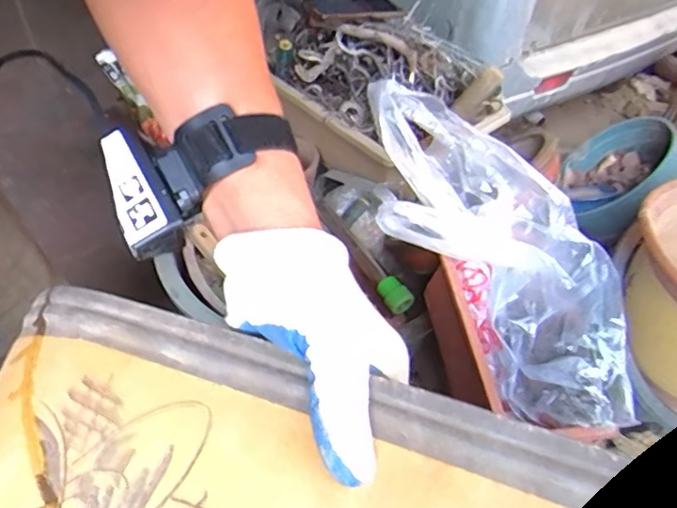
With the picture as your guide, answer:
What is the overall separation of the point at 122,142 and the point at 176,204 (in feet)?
0.156

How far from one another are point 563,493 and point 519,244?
41.7cm

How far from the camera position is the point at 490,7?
933mm

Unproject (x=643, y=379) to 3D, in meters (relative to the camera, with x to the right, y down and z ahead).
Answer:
(0.331, 0.136, 0.580)

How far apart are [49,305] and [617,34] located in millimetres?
1266

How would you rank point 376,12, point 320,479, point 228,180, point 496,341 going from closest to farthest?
point 320,479 → point 228,180 → point 496,341 → point 376,12

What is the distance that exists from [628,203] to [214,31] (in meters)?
0.635

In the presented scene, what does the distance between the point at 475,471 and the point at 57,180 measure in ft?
5.223

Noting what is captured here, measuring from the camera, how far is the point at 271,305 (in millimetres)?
291

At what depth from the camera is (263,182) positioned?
27.7cm

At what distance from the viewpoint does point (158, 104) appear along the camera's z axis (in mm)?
293

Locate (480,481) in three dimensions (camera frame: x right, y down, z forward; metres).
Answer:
(0.063, 0.101, 0.239)

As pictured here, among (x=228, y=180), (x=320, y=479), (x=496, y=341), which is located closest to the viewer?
(x=320, y=479)

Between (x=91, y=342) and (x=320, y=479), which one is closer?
(x=320, y=479)

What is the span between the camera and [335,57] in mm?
901

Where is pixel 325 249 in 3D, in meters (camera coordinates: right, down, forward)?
(-0.007, -0.002, 0.278)

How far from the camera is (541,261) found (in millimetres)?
610

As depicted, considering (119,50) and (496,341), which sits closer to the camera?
(119,50)

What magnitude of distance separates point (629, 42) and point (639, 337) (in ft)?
2.812

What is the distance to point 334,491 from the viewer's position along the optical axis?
9.43 inches

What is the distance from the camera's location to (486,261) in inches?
24.73

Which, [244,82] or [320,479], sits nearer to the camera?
[320,479]

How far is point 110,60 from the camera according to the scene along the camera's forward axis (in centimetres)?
100.8
